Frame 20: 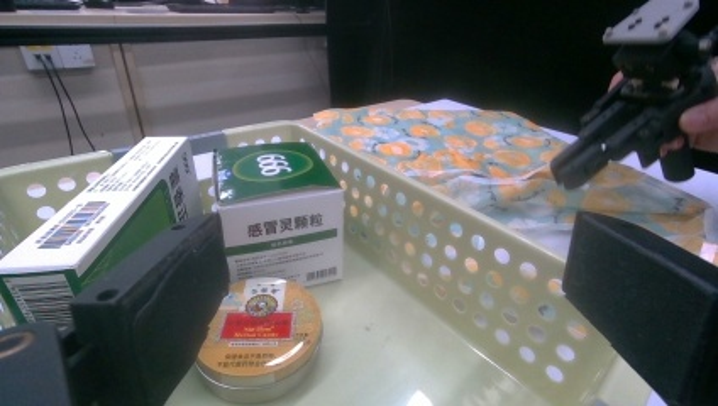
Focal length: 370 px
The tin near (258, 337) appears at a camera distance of 19.5 cm.
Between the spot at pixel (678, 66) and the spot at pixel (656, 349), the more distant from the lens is the spot at pixel (678, 66).
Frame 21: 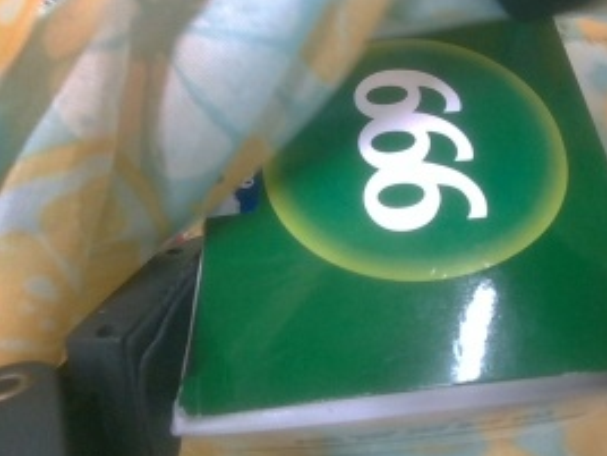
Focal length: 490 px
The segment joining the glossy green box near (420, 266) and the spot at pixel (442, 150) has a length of 2.0 cm.
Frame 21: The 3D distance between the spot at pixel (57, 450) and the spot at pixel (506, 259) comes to 5.8 cm.
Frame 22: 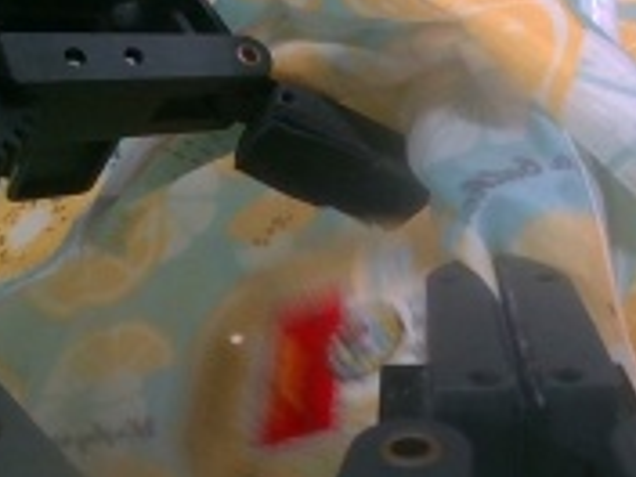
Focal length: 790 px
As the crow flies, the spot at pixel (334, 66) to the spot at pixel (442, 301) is 8.9 cm.
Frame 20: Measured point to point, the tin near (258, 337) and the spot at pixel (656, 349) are 17.3 cm apart.
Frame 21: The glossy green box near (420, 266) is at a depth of 6.7 cm.
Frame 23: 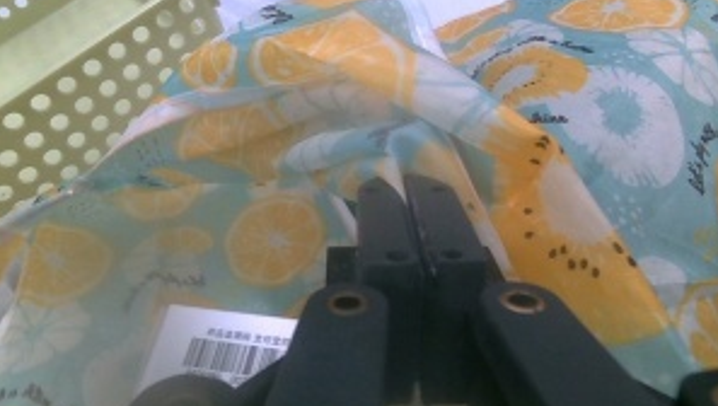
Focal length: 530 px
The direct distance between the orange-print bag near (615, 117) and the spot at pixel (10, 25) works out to 43.2 cm.
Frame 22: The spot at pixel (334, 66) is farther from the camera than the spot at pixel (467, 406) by 9.5 cm.
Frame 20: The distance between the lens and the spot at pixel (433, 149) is 48.5 cm.
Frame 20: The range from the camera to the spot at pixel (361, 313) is 24.3 cm.
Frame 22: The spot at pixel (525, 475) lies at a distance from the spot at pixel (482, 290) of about 2.9 cm.
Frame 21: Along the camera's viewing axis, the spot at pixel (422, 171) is 7.4 cm out.
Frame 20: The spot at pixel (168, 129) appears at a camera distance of 147.3 cm.
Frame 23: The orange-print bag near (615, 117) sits 15.4 cm from the camera.
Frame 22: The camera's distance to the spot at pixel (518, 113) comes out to 13.5 cm.
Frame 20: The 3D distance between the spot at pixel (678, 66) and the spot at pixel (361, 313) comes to 29.5 cm.
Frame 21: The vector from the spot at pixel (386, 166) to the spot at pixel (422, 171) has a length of 0.6 cm.
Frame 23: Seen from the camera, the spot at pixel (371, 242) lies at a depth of 8.4 cm.
